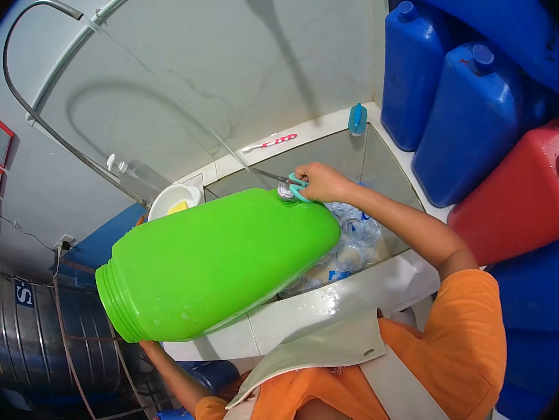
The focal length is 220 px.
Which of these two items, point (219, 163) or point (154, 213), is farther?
point (219, 163)

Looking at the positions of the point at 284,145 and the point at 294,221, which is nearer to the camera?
the point at 294,221

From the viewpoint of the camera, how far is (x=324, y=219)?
381mm

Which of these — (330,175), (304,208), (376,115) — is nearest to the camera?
(330,175)

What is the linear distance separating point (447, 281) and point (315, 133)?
0.566 m

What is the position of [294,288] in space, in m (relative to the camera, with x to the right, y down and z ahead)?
(0.063, 0.331, 0.873)

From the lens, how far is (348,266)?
0.848 meters

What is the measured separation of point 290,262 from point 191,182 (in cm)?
53.9

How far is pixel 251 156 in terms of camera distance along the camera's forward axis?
67.7 centimetres

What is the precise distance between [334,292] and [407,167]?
0.397 m

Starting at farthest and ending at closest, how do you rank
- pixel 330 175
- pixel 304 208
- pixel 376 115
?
pixel 376 115 > pixel 304 208 > pixel 330 175

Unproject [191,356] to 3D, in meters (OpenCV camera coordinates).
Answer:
(-0.268, 0.442, 0.499)

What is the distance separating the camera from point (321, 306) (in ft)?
1.513

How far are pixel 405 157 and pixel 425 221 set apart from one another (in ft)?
1.137

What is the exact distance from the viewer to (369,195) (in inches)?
12.16

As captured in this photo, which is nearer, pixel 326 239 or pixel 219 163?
pixel 326 239

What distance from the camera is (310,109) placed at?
25.44 inches

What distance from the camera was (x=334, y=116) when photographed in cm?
66.8

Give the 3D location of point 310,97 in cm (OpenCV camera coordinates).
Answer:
(9.6, -34.9, 60.3)

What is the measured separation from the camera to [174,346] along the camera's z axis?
51.6cm

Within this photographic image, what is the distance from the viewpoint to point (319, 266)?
894mm

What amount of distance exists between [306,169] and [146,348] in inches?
18.12

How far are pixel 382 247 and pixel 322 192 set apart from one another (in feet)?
2.186
